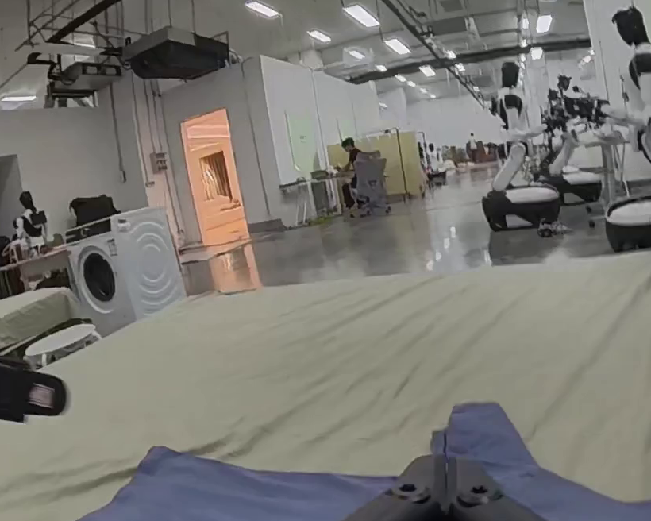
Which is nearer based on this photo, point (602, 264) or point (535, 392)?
point (535, 392)

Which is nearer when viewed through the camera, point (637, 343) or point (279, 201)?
point (637, 343)

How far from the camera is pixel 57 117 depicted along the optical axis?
7.082 meters

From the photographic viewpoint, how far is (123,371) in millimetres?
983

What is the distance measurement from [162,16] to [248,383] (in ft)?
28.037

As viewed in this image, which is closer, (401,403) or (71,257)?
(401,403)

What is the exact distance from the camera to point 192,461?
1.747 feet

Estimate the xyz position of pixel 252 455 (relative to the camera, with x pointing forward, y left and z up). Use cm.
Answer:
(53.7, 10.1, -24.0)

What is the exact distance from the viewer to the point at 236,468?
0.501m

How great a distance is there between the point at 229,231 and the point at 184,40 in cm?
347.7

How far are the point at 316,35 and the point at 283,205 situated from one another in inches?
135.49

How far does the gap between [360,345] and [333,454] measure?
1.092 feet

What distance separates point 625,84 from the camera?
7.140 ft

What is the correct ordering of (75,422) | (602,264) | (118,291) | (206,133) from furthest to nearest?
(206,133)
(118,291)
(602,264)
(75,422)

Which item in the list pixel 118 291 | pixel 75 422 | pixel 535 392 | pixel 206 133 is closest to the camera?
pixel 535 392

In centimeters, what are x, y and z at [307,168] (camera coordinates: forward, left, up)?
(824.6, 36.0, 166.7)

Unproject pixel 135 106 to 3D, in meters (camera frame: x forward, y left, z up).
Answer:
(7.820, 3.648, 2.798)

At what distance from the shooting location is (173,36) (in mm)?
6467

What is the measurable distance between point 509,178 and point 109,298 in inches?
137.97

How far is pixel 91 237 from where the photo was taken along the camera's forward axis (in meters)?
2.939

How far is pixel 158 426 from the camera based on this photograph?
26.39 inches

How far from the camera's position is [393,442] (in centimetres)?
49.3

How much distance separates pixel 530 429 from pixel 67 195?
8322 mm
